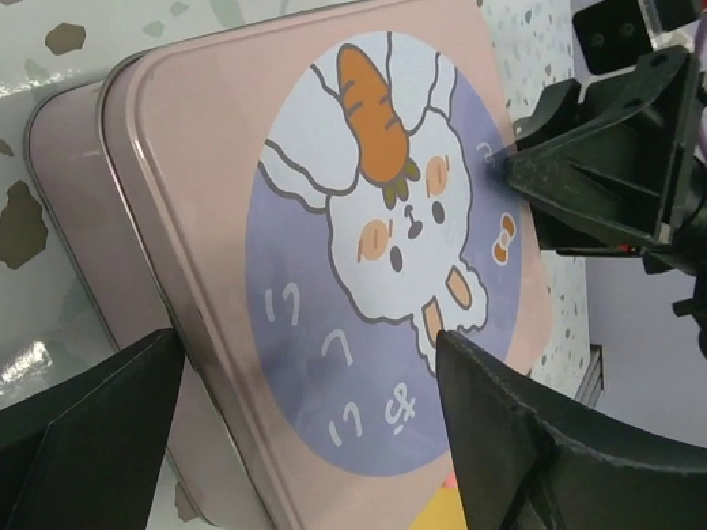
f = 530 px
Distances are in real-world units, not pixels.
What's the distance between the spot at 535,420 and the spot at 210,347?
The real-world distance between the spot at 535,420 and the spot at 210,347 is approximately 0.08 meters.
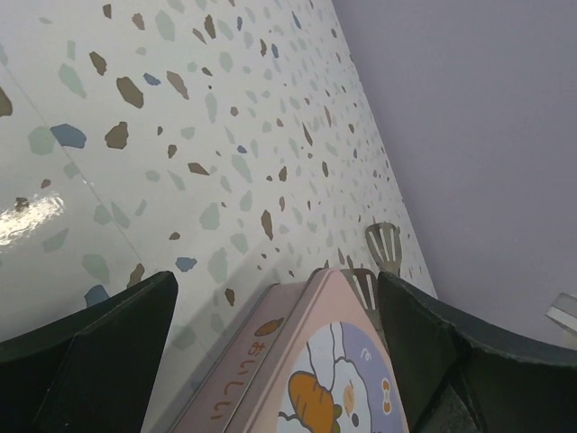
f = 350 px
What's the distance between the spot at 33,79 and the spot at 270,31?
The real-world distance between the spot at 33,79 and the spot at 270,31 is approximately 0.25 meters.
